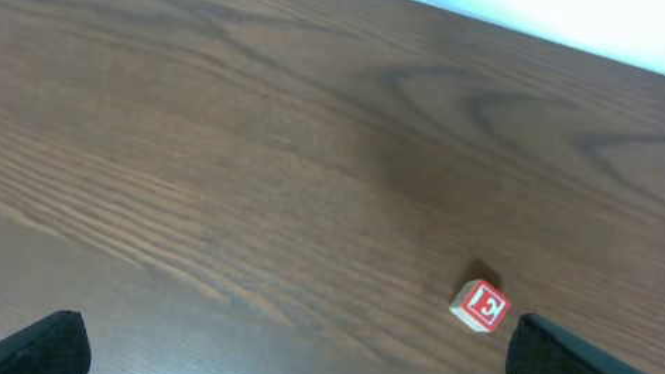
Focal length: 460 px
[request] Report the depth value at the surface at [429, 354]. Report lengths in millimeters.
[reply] Approximately 389 mm.
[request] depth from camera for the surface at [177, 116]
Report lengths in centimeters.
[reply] Around 43.0 cm.
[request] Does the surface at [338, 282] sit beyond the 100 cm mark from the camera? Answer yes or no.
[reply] No
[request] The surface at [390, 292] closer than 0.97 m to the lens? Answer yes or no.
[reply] Yes
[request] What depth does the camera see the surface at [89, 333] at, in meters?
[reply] Its depth is about 0.368 m.
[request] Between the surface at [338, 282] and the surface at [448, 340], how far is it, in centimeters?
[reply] Approximately 10.2 cm.
